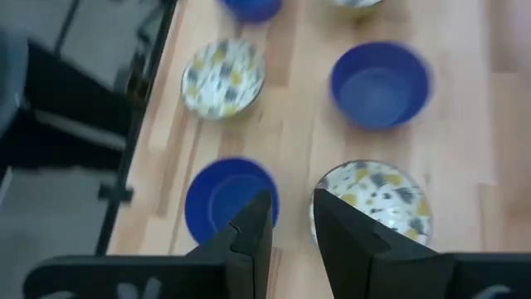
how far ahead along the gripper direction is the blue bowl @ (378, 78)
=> About 28.3 cm.
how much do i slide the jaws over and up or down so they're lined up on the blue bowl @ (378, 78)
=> Right by 14.2 cm; up by 2.0 cm.
